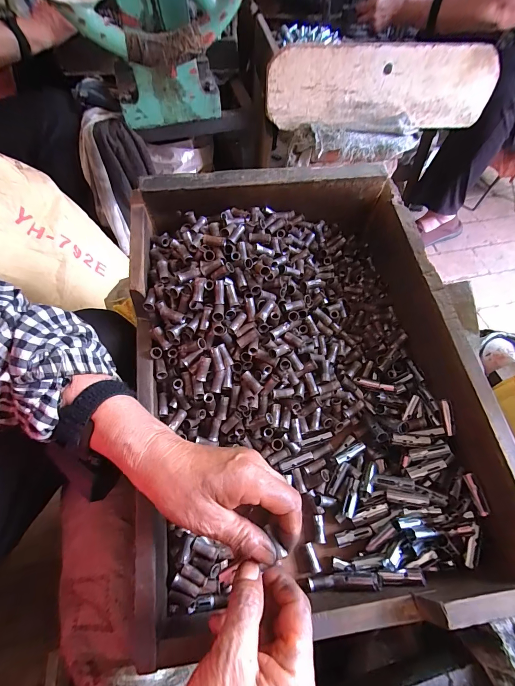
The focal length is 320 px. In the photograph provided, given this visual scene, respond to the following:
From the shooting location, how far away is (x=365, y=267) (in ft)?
1.482

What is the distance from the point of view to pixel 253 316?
33.7 cm

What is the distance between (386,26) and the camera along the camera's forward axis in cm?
88.9

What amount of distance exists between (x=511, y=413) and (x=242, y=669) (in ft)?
1.435

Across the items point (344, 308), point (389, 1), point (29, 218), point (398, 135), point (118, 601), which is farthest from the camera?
point (389, 1)

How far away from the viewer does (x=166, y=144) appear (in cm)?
80.5

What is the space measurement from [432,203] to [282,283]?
89.7cm

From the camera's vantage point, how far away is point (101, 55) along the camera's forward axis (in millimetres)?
732

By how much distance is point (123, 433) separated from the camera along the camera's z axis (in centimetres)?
24.8

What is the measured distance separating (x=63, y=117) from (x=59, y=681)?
1.094 metres

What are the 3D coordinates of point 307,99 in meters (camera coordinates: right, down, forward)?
(0.108, -0.525, 0.691)

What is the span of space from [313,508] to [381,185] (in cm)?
38.7

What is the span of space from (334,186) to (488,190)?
1.110 metres

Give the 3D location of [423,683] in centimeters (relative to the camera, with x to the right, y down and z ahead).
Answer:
(13.1, 26.9, 25.3)

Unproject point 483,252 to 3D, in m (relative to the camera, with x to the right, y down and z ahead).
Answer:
(0.753, -0.299, 1.065)

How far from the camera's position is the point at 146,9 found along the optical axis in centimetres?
54.6

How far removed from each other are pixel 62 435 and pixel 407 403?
1.117 feet

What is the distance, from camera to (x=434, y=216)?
3.379 feet

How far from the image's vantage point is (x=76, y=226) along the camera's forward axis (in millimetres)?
629

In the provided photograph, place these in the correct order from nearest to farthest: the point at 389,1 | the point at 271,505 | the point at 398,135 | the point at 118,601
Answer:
the point at 271,505, the point at 118,601, the point at 398,135, the point at 389,1

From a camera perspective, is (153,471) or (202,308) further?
(202,308)

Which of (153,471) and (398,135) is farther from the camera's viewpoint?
(398,135)
